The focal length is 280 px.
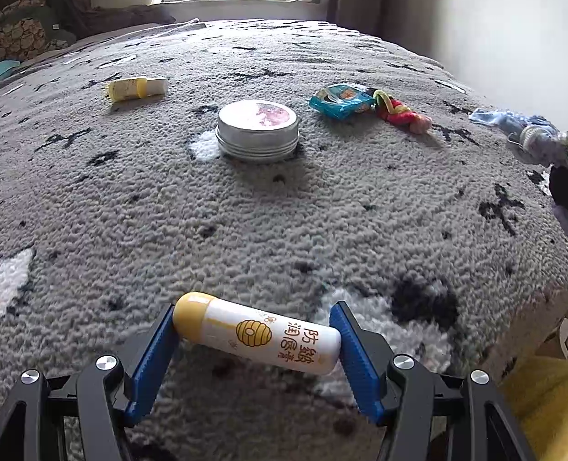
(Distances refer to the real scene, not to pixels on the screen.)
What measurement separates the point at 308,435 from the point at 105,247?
0.148 m

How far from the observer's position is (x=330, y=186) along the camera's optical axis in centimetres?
19.9

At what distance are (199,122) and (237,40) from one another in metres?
0.443

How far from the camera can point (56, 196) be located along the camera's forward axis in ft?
0.548

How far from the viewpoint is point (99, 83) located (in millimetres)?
365

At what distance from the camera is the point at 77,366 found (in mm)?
95

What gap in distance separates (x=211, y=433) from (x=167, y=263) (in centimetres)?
9.0

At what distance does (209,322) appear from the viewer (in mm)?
98

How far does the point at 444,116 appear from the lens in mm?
345

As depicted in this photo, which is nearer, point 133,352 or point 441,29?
point 133,352

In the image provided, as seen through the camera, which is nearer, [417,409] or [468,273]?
[417,409]

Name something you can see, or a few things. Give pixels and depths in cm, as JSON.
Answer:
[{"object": "white lip balm tube", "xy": [258, 338], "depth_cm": 9.5}]

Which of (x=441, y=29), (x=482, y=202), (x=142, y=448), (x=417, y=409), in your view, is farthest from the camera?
(x=441, y=29)

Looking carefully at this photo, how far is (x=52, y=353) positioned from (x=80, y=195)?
0.122 m

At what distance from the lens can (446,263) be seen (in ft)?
0.503

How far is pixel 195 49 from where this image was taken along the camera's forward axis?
1.538 ft

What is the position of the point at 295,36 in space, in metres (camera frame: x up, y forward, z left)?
(0.519, 0.622, -0.044)

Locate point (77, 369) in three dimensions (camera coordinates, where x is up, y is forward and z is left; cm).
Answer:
(-6.6, 9.4, 9.6)
